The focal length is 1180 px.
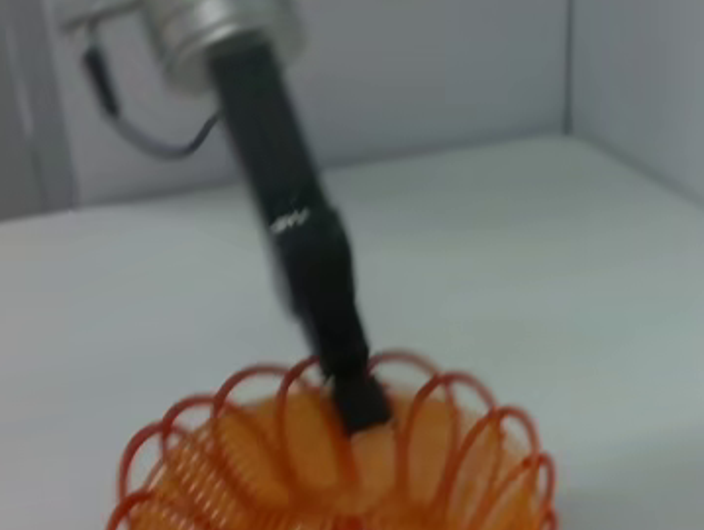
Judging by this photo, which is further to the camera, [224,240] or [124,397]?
[224,240]

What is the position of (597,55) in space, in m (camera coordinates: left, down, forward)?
(-0.183, -0.156, 0.885)

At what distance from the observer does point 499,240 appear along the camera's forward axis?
76.6 cm

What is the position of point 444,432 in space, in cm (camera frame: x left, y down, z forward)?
(-3.5, 6.4, 44.6)

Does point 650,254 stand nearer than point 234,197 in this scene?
Yes

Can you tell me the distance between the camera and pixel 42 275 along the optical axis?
2.527 feet

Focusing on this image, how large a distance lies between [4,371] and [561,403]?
11.65 inches

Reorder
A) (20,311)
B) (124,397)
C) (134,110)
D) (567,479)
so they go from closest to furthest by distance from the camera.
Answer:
(567,479) < (124,397) < (20,311) < (134,110)

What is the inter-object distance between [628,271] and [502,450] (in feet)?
0.97

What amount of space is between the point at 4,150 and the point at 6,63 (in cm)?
8.0

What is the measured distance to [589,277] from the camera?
69.9 cm

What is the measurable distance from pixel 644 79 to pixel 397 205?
19.4cm

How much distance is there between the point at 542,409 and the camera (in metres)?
0.56

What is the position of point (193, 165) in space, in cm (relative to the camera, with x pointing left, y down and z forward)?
(11.6, -7.2, 89.4)

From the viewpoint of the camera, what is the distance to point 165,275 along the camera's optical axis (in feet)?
2.48

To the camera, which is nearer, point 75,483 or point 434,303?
point 75,483

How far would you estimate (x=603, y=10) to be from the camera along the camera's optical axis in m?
0.86

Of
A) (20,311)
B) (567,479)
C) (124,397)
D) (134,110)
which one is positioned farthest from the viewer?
(134,110)

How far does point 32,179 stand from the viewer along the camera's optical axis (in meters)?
1.16

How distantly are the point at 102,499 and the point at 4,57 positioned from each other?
68.3 centimetres

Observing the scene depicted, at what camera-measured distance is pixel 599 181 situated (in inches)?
33.65

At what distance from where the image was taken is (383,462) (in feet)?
1.47

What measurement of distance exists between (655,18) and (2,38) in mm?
598
